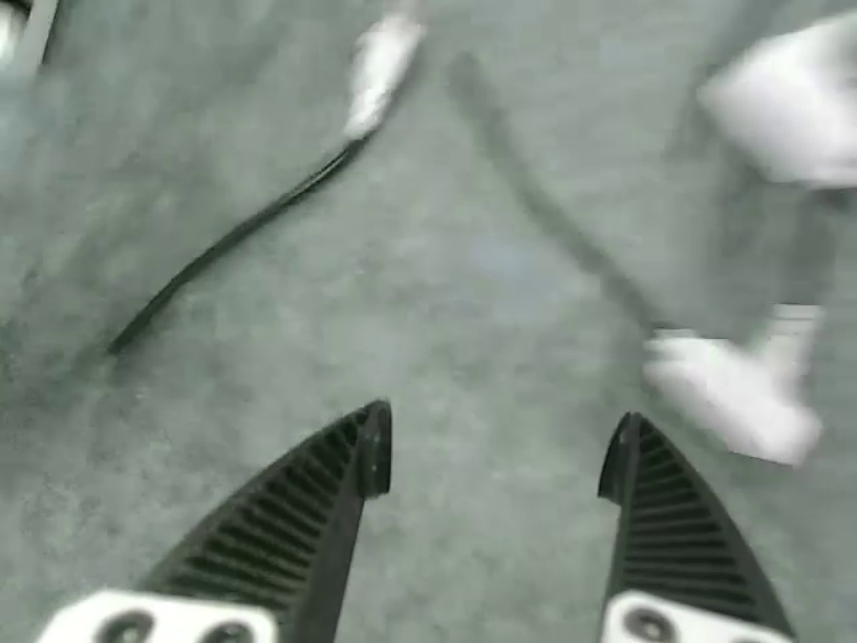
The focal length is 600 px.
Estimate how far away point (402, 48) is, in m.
0.24
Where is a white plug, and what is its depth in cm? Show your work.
Location: (388, 46)
Endpoints: (355, 59), (401, 82)
Size in the image = sqrt((401 - 355)^2 + (82 - 59)^2) = 51 px
Real size ≈ 2.0 cm
Distance = focal length * real size / size in the image = 600 * 2.0 / 51 = 23.5 cm
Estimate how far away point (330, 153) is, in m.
0.24
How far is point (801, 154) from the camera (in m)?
0.23
